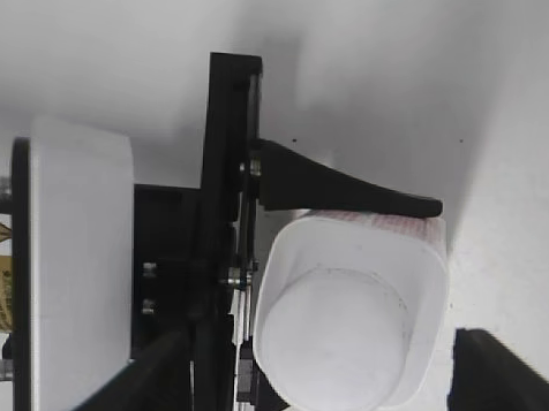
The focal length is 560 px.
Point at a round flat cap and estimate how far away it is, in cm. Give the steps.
Location: (337, 328)
Edge pixels: (261, 335), (405, 351)
Apparent size = sqrt((405 - 261)^2 + (351 - 335)^2) = 145 px
Actual size: about 3.9 cm
Depth = focal length * actual size / apparent size = 560 * 3.9 / 145 = 15.1 cm
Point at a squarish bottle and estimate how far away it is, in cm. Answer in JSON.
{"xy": [412, 259], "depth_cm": 16.7}
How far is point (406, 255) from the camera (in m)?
0.17
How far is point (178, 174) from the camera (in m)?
0.28
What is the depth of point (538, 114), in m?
0.24
